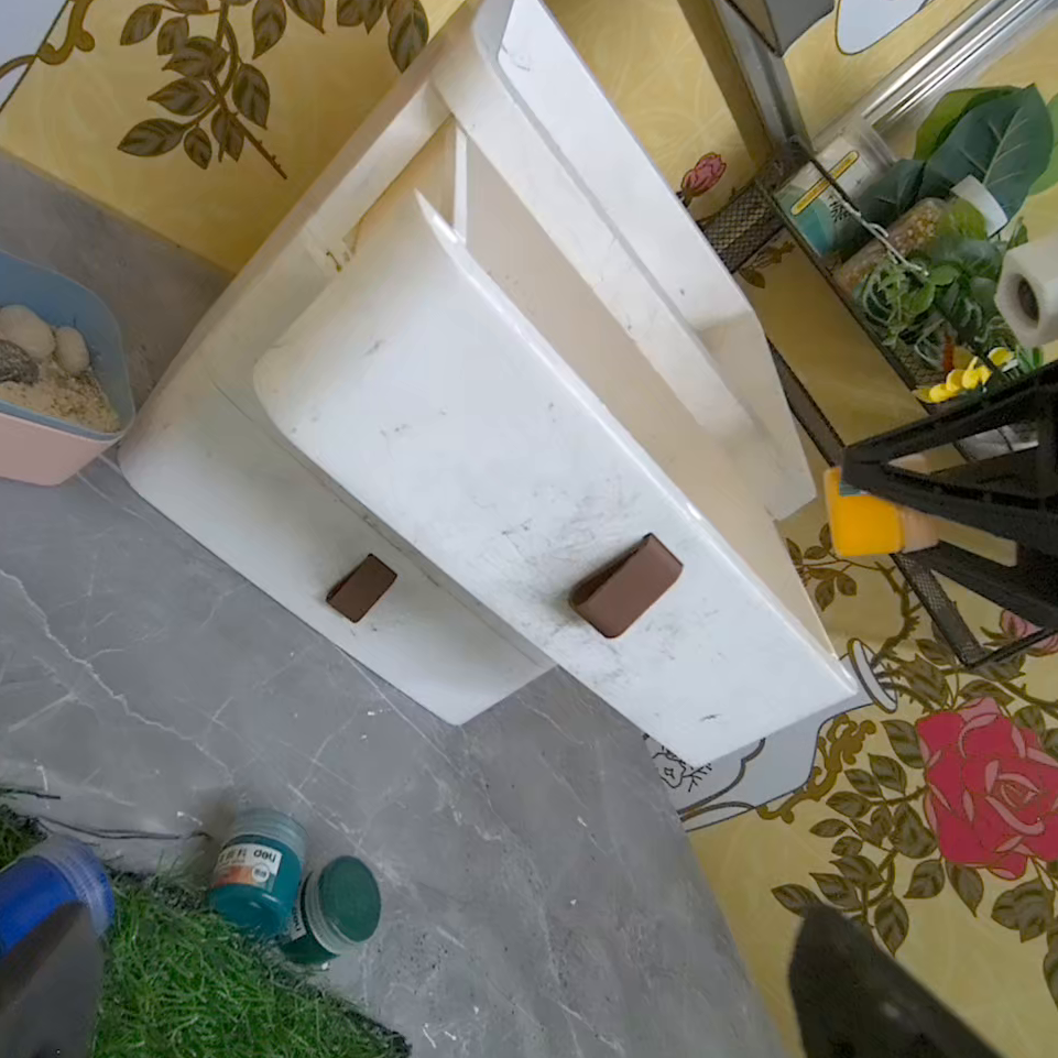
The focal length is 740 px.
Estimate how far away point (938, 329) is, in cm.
57.7
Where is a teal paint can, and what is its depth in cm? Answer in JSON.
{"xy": [257, 874], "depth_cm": 27.9}
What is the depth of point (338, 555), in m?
0.403
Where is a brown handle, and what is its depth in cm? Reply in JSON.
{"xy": [623, 590], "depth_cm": 25.5}
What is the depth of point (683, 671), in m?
0.293
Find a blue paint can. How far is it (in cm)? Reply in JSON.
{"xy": [58, 874], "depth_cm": 21.8}
